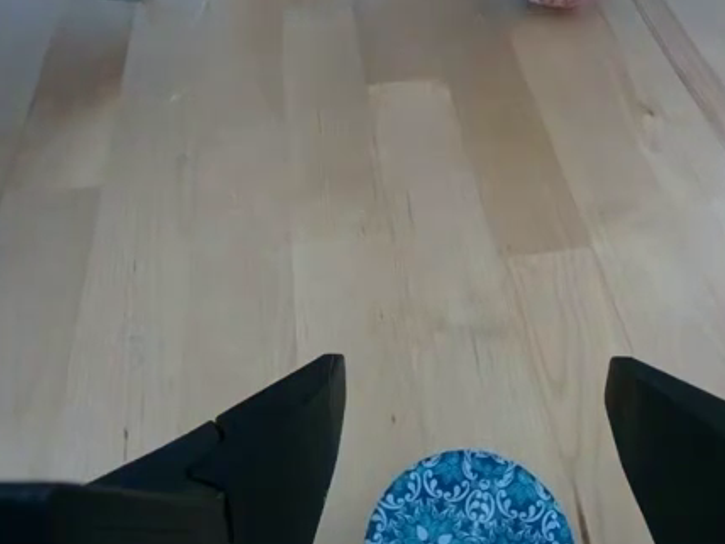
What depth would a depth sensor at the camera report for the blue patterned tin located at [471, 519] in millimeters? 160
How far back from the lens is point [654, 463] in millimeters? 82
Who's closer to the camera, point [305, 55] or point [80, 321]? point [80, 321]
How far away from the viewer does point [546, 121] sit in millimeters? 305
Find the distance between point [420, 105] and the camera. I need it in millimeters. 317
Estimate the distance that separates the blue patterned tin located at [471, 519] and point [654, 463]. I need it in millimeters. 90
